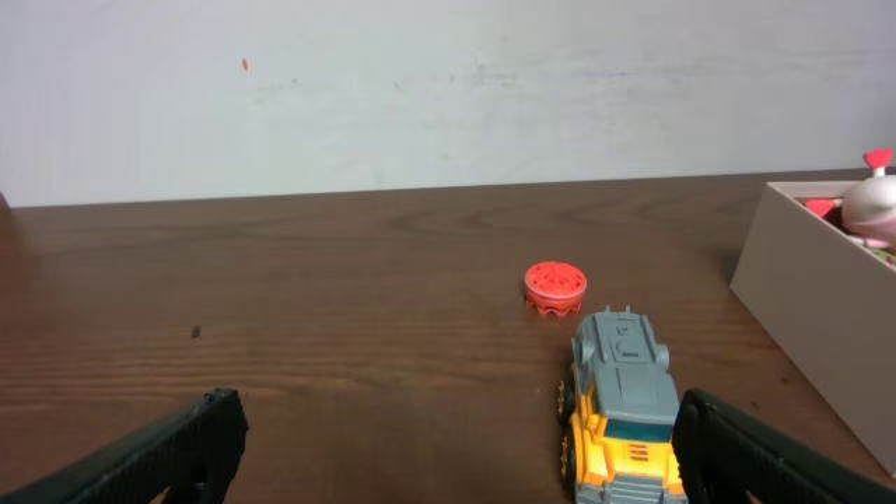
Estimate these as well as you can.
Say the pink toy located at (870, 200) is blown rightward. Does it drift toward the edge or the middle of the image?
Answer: the edge
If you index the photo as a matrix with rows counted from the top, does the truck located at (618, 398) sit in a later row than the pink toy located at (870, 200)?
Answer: yes
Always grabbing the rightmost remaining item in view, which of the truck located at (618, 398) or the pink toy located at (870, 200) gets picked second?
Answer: the truck
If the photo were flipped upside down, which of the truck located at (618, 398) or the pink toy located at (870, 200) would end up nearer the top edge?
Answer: the truck
